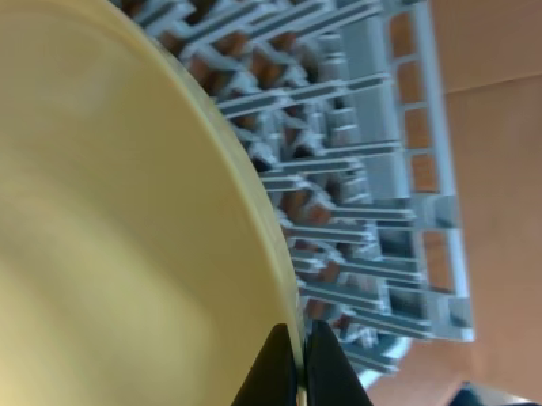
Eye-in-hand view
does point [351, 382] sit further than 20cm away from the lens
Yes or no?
no
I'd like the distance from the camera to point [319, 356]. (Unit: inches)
3.1in
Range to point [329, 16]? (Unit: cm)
36.3cm
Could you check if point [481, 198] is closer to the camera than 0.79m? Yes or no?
yes
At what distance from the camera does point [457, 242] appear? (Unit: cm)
37.0cm
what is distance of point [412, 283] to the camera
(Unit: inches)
15.9in
